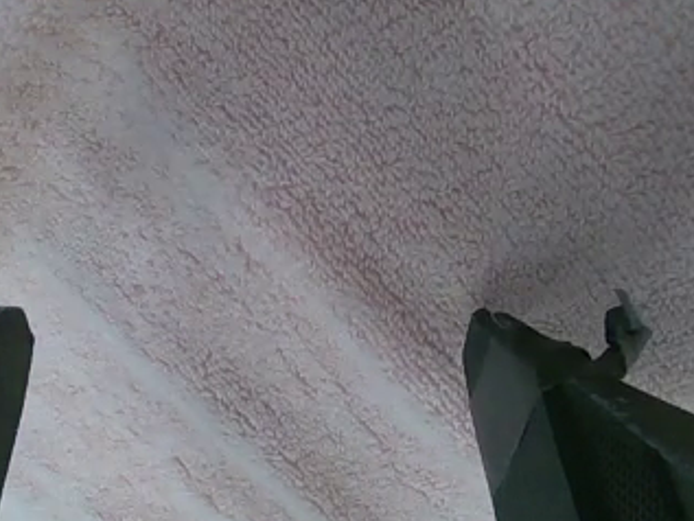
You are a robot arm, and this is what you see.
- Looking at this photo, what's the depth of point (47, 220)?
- approximately 18.4 cm
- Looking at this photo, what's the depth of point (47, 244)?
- approximately 18.8 cm
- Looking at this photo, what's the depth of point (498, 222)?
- approximately 14.7 cm
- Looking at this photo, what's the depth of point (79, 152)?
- approximately 16.8 cm
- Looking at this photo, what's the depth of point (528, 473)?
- approximately 12.2 cm
